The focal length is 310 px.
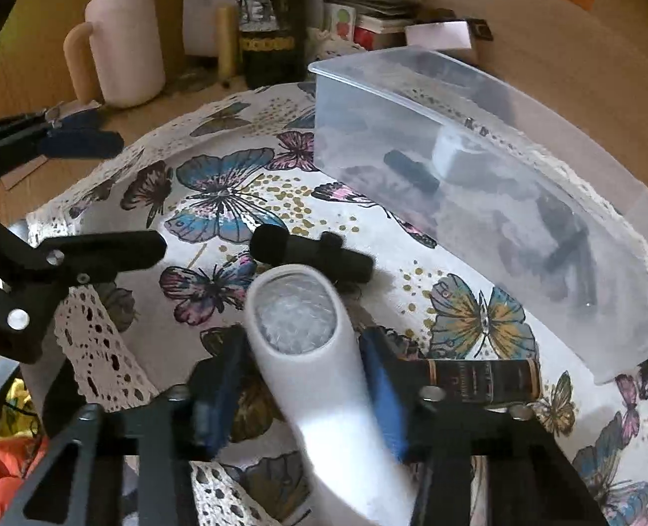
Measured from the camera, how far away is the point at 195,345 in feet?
0.41

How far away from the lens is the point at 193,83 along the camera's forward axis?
0.32 meters

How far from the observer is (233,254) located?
159 mm

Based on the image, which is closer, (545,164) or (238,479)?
(238,479)

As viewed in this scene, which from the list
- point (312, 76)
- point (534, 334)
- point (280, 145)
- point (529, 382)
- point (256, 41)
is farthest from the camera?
point (312, 76)

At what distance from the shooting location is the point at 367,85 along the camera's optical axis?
0.442 feet

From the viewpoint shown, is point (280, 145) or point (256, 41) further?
point (256, 41)

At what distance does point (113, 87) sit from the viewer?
0.25 metres

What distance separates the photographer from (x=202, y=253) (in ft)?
0.52

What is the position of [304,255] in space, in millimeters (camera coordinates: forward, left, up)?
(140, 9, 4)

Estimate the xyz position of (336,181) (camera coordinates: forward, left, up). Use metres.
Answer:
(0.200, -0.008, 0.054)

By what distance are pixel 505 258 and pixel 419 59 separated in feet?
0.67

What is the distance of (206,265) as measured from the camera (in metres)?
0.15

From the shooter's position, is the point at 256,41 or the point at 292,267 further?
the point at 256,41

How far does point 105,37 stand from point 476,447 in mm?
414

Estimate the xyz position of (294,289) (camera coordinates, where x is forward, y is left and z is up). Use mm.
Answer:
(117, 11, -10)

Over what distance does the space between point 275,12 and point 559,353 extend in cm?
35.9

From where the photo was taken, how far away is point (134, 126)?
25.4 centimetres

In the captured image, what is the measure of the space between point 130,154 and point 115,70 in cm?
14.7

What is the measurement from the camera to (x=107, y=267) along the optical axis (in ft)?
0.30

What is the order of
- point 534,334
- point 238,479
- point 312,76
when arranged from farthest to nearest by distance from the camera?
point 312,76
point 534,334
point 238,479

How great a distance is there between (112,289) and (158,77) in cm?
29.0

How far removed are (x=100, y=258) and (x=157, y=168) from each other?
0.377 ft
